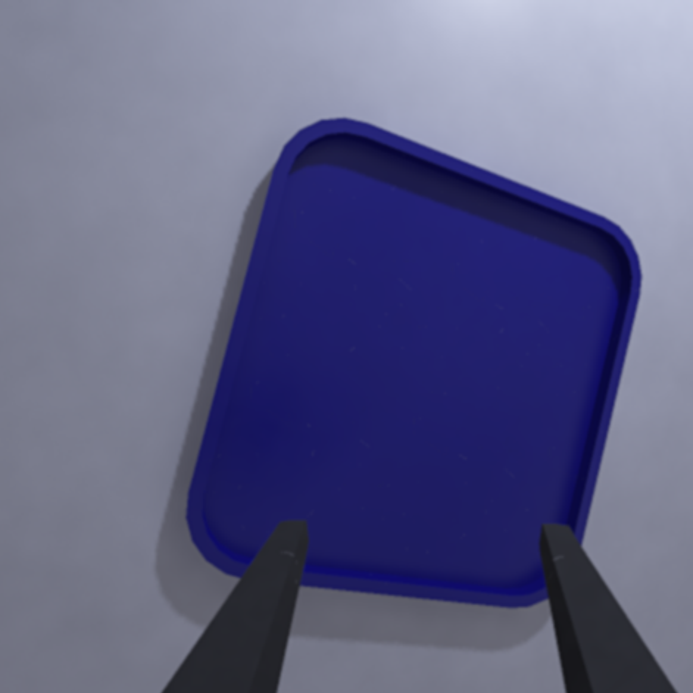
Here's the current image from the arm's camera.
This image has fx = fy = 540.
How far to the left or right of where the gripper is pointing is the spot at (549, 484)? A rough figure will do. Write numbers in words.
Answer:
Eighty millimetres right
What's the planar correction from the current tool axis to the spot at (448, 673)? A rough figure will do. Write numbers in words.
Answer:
Fourteen millimetres right, two hundred twenty-three millimetres down
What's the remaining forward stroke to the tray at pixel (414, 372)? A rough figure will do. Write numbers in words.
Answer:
One hundred sixty-nine millimetres
